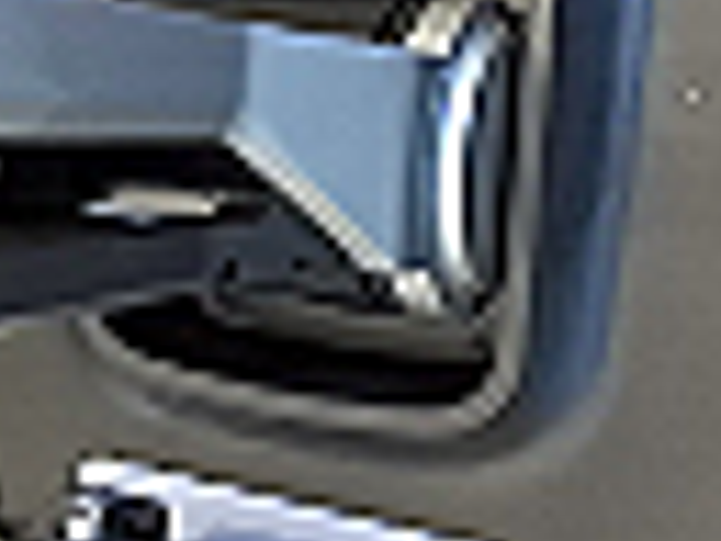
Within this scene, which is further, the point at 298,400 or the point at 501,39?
the point at 298,400

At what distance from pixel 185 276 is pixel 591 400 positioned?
0.169 meters

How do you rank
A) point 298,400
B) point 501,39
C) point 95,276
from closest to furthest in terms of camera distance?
point 95,276, point 501,39, point 298,400

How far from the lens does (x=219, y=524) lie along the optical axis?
479 mm

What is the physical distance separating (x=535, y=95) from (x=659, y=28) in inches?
2.40

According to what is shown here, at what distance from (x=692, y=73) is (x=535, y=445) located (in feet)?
0.517

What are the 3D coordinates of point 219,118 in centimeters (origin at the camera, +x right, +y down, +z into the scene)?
(-3.8, -4.2, 28.7)

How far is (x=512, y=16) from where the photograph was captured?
36.7 cm

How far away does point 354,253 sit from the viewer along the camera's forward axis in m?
0.338

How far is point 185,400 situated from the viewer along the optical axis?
1.609 feet

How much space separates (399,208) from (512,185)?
0.055 metres

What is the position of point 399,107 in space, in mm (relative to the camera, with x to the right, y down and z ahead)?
(14, -54, 336)

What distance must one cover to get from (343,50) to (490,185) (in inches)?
3.14

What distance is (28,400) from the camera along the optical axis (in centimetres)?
53.7

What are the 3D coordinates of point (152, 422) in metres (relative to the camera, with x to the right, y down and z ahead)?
(-0.094, 0.070, 0.500)

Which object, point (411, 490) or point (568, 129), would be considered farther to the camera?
point (411, 490)

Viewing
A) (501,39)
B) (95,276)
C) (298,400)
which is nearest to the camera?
(95,276)

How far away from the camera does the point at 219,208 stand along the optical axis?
1.099 ft

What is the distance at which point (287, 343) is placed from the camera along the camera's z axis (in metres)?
0.488

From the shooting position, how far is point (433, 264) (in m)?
0.352

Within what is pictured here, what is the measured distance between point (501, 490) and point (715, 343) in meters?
0.104

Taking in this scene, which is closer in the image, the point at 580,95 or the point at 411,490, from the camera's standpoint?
the point at 580,95

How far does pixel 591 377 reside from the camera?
0.388 meters
